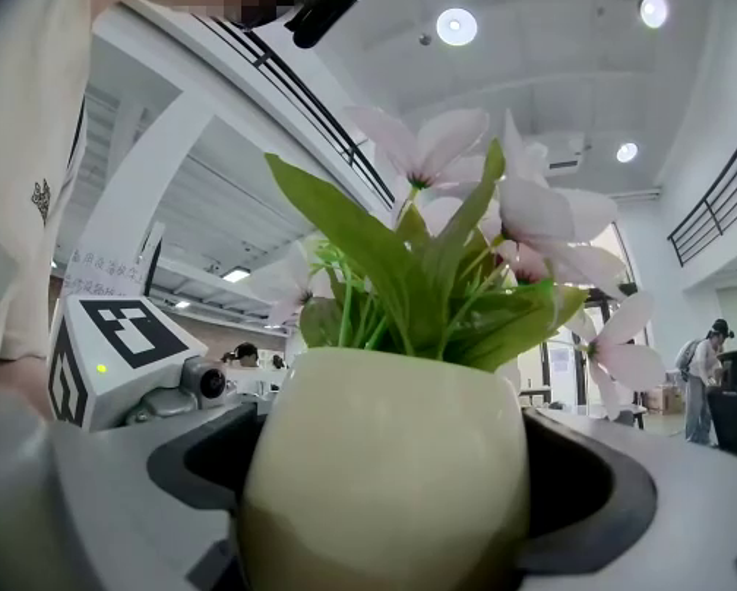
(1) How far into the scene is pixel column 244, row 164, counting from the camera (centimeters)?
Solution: The camera is 147.6 cm from pixel column 244, row 164.
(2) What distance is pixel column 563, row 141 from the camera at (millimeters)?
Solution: 2963 mm, roughly.
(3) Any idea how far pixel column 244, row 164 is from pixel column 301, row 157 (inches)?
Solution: About 19.1 in, straight-line.
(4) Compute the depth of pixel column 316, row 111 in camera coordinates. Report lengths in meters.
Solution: Around 1.911 m.
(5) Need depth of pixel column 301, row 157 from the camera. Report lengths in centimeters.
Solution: About 143.1 cm.
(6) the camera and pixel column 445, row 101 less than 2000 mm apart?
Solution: No
